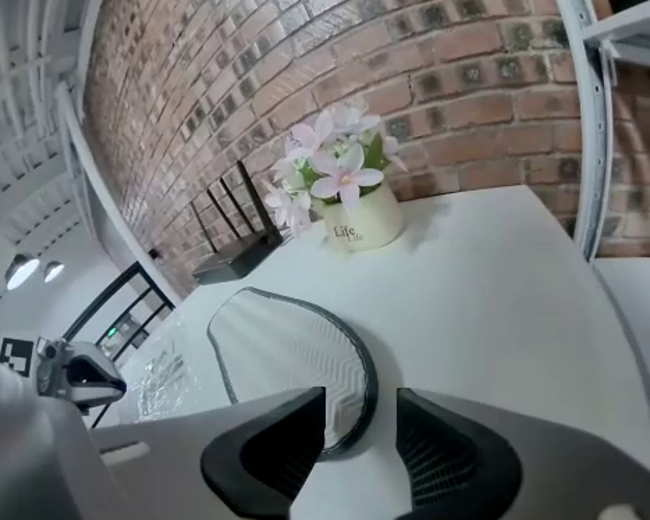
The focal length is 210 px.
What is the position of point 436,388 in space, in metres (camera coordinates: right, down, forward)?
(0.072, 0.085, 0.111)

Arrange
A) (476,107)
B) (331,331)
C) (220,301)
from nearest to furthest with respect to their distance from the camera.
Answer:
(331,331)
(476,107)
(220,301)

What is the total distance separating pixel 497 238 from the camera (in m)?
0.204

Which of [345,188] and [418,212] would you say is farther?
[418,212]

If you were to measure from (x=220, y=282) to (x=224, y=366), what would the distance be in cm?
32.1

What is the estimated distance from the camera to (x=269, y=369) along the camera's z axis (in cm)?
19.7

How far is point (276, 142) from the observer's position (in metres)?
0.512

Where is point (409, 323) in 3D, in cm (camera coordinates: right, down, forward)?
(7.4, 5.5, 16.8)

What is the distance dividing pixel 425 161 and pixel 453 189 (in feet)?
0.259

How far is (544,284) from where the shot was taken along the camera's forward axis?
0.409ft

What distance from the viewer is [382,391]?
128 mm

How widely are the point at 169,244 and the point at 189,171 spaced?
0.796 m

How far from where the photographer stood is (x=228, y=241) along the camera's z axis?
88.5cm

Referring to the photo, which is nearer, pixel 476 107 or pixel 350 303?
pixel 350 303

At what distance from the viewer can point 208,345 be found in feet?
0.948

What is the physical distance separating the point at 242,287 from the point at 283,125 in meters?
0.385

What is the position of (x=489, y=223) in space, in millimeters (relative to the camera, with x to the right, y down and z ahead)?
(223, -57, 237)

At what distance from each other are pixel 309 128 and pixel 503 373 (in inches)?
11.77

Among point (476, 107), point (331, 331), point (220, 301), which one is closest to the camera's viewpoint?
point (331, 331)

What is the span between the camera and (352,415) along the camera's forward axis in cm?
12.0

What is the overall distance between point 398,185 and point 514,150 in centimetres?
23.7

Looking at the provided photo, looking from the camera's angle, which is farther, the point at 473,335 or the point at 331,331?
the point at 331,331

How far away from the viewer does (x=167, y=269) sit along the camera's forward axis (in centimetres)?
162.7
